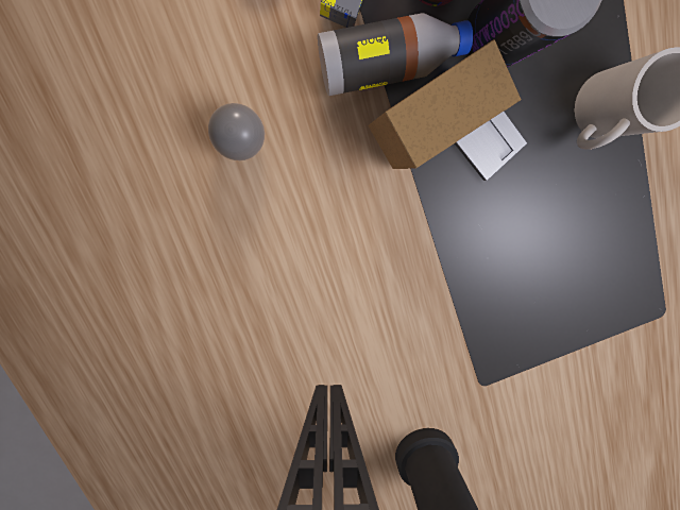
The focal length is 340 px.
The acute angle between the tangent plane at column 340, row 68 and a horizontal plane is 25°.
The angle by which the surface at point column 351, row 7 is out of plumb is 89°.
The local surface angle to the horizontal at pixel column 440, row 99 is 0°.
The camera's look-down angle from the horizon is 75°.
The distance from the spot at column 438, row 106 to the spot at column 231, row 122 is 19.4 centimeters.
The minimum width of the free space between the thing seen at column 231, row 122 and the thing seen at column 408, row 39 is 7.5 centimeters.
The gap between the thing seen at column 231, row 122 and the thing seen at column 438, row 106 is 11.4 centimeters.
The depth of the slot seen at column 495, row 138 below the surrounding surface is 0.4 centimeters.
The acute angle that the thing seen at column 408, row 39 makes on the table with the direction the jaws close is 12°.
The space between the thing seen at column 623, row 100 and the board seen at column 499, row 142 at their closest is 5.2 centimeters.
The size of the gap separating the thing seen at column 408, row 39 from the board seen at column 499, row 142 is 6.3 centimeters.
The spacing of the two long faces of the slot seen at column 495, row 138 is 1.8 centimeters.
